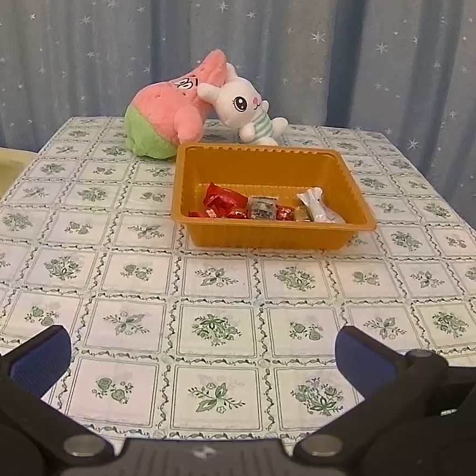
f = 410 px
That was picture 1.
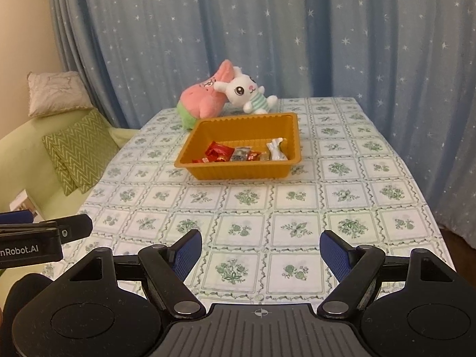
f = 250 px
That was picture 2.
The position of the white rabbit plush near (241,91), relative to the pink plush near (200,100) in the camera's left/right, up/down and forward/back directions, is 0.12 m right, 0.03 m up and 0.01 m forward.
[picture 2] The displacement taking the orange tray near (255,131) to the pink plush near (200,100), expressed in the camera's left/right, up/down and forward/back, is 0.17 m left, 0.11 m up and 0.05 m forward.
